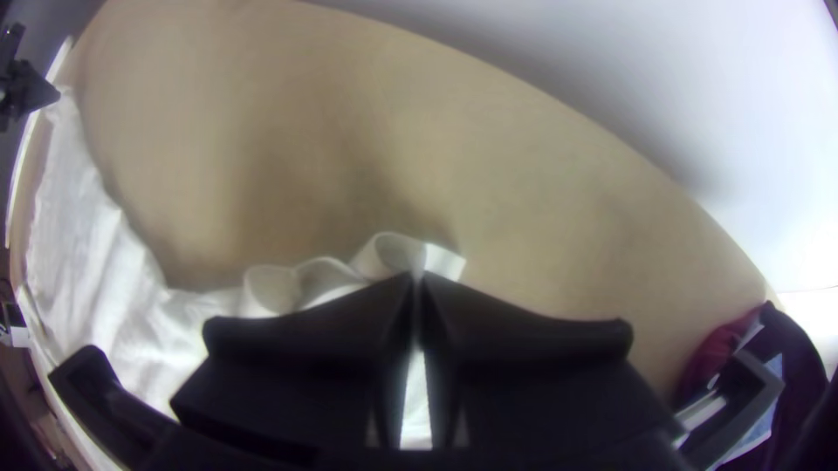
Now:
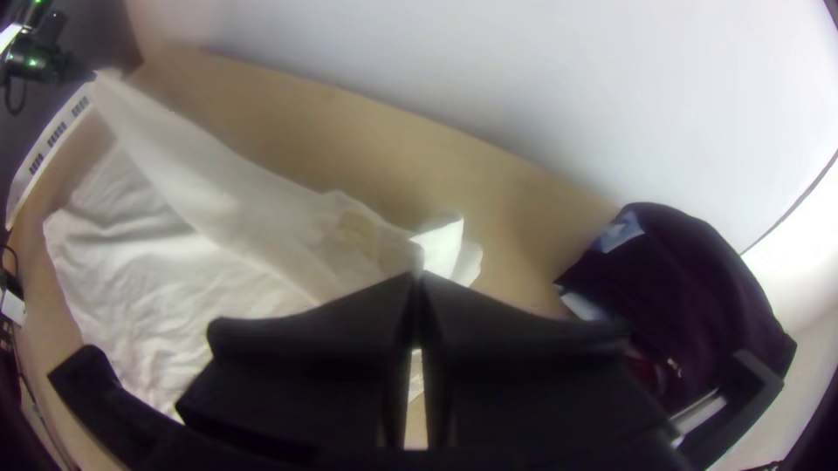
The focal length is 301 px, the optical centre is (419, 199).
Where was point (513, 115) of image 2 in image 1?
[595, 22]
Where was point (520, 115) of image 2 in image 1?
[608, 24]
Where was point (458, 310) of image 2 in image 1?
on the gripper
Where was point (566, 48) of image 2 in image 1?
out of view
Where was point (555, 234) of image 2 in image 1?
[644, 340]
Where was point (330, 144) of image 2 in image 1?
[201, 117]
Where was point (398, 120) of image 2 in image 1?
[335, 37]
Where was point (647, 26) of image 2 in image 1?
out of view
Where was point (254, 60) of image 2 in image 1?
out of view
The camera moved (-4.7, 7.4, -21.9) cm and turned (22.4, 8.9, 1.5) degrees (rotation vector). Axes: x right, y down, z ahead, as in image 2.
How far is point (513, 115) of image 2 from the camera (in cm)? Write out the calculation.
Match in image 1: (595, 22)
Lens distortion: too large to triangulate
Depth by eye ≈ 46.2 cm
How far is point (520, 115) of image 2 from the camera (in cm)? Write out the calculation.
Match in image 1: (608, 24)
Lens distortion: too large to triangulate
Depth by eye ≈ 45.7 cm
